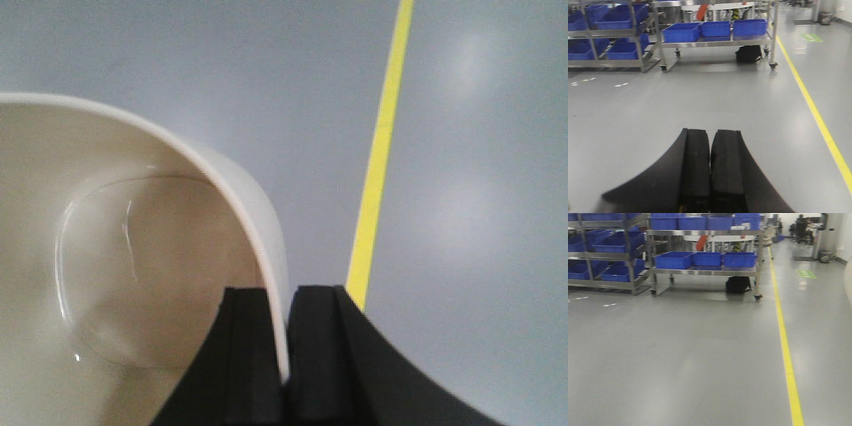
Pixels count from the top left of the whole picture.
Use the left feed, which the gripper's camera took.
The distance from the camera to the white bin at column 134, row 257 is 214 mm.
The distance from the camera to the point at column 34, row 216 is 180 mm.
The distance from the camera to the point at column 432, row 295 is 1175 mm.
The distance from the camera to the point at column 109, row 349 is 213 mm.
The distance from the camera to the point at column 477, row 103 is 1527 mm.
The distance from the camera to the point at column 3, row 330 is 206 mm.
